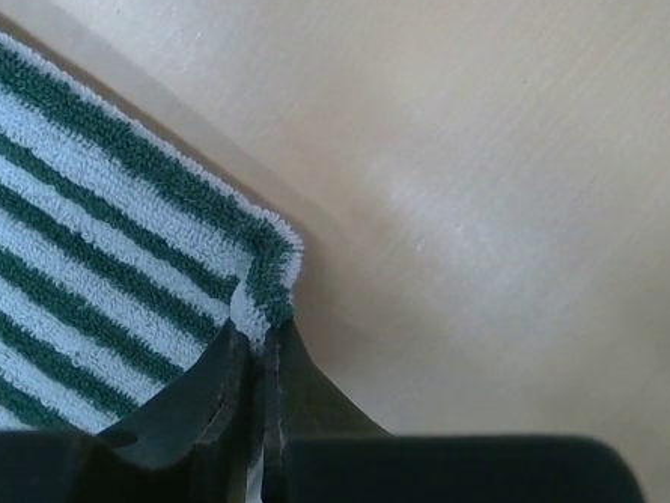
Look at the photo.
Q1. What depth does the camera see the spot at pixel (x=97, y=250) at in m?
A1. Approximately 0.152 m.

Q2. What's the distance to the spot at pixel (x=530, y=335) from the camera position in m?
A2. Approximately 0.168 m.

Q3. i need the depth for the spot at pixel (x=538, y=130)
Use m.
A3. Approximately 0.156 m.

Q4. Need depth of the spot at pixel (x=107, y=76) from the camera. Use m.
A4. Approximately 0.147 m.

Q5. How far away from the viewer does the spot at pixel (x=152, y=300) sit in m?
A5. Approximately 0.154 m.

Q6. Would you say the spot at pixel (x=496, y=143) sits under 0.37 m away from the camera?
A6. Yes.

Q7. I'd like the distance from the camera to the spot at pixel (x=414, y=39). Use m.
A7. Approximately 0.150 m.

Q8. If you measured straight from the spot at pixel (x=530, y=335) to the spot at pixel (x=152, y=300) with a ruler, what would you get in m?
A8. Approximately 0.102 m.

